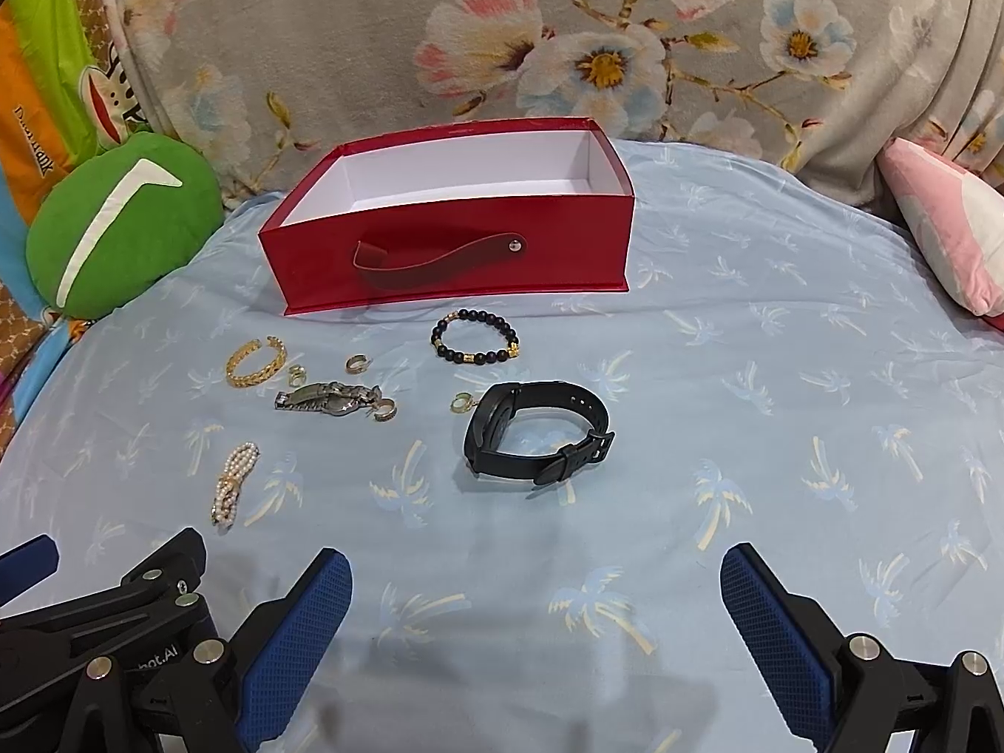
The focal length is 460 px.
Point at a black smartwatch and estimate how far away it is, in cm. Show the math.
Location: (503, 401)
Opposite edges: (466, 433), (614, 433)
Apparent size = 614 - 466 = 148 px
Actual size ≈ 8.3 cm
Depth = focal length · actual size / apparent size = 460 · 8.3 / 148 = 25.8 cm
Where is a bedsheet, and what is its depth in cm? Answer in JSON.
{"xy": [536, 698], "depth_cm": 17.9}
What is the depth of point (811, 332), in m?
0.359
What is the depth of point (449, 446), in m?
0.277
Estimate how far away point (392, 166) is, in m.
0.498
